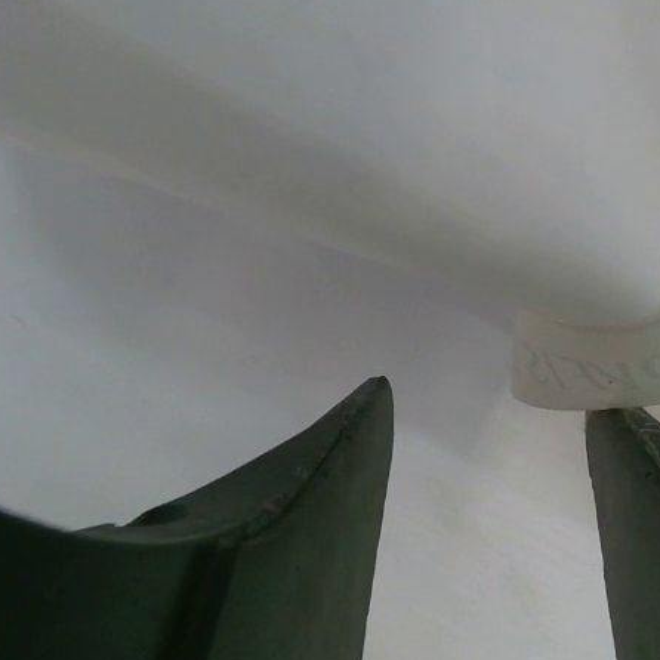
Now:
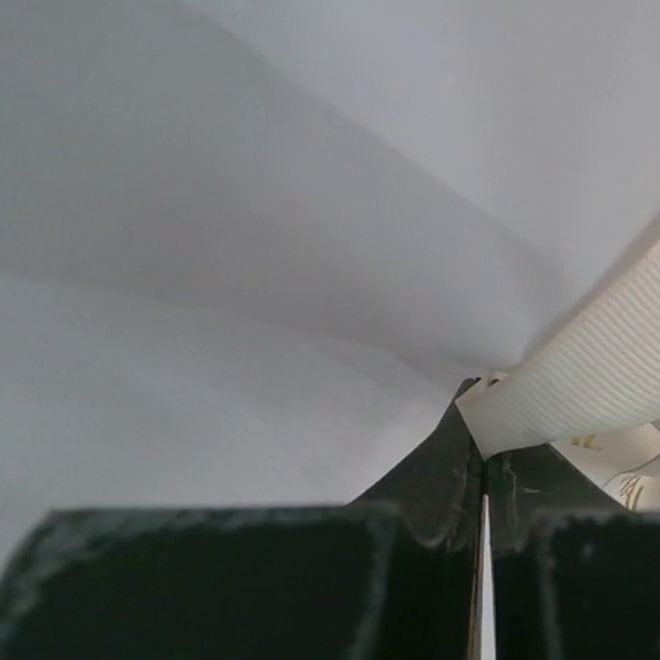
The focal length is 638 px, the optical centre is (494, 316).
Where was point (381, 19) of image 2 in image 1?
[497, 145]
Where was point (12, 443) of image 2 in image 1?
hidden
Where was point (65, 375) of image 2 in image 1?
hidden
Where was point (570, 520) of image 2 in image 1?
on the gripper
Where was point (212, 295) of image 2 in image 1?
hidden
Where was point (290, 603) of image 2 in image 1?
on the gripper
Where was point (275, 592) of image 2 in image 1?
on the gripper
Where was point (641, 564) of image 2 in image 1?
on the gripper
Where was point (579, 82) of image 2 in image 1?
out of view
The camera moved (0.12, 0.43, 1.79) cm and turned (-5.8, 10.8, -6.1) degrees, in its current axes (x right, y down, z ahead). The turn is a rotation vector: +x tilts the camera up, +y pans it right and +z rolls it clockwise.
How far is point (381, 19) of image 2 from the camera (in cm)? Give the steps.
Match in image 1: (497, 145)
Lens distortion: small
Corrected for the turn = (497, 145) rotated by (5.8, -10.8, 6.1) degrees = (396, 65)
Shift in y = 65 - 19 = 46 px
Pixels from centre = 65 - 316 = -251 px
Depth = (focal length * move down - pixels from centre * move ahead) / shift = (638 * 0.43 - (-251) * 1.79) / 46 = (274.34 - (-449.29)) / 46 = 723.63 / 46 = 15.7 cm
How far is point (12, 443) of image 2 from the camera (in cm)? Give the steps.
Match in image 1: hidden, so can't triangulate
Estimated depth: about 19.1 cm
